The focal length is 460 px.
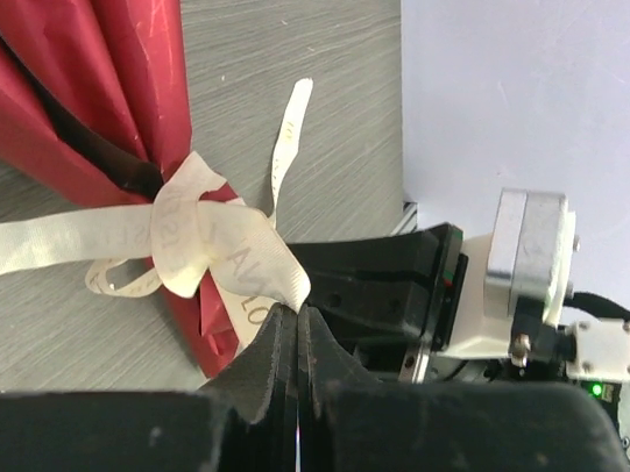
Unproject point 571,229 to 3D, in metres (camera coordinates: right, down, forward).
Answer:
(0.091, -0.002, 0.164)

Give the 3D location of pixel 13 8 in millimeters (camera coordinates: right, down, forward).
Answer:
(-110, -83, 166)

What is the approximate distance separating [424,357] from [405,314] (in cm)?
2.4

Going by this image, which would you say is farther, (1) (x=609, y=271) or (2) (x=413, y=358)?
(1) (x=609, y=271)

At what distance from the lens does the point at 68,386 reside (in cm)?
26.6

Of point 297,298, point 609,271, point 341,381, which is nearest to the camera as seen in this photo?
point 341,381

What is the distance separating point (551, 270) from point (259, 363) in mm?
112

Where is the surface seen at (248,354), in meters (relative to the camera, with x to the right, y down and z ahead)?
(-0.014, 0.025, 0.095)

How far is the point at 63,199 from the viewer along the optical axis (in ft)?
0.816

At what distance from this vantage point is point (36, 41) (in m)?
0.178

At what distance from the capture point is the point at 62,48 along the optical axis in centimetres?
18.5

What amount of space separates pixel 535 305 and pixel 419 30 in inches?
22.62

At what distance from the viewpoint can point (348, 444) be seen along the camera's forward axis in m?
0.032

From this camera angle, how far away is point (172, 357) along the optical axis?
340 millimetres

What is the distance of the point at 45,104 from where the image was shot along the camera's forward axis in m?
0.164

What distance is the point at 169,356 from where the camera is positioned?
0.338 m

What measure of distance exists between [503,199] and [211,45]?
245 millimetres

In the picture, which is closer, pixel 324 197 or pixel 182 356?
pixel 182 356

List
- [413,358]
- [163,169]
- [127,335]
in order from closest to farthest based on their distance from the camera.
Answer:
[413,358]
[163,169]
[127,335]

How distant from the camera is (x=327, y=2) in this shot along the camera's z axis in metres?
0.452

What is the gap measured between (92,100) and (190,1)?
13.9 centimetres

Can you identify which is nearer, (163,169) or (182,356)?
(163,169)

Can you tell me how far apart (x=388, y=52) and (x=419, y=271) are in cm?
47.0
